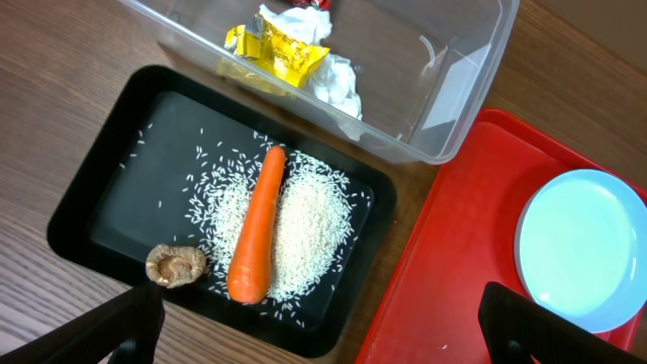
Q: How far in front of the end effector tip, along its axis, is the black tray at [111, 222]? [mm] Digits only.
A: 193
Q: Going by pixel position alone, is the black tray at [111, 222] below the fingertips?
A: no
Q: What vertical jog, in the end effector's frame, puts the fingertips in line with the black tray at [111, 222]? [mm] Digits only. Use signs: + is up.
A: -100
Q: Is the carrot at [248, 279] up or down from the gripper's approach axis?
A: down
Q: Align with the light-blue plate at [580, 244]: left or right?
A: right
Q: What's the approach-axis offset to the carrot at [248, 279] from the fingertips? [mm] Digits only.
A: 153
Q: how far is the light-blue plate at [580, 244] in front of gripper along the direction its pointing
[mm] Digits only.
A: 251
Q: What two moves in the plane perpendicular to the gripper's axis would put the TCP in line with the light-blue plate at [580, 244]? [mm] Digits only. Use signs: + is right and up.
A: 312, -167
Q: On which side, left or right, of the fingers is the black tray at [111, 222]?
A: left
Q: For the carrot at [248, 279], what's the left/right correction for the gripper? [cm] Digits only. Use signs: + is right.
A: -6.7
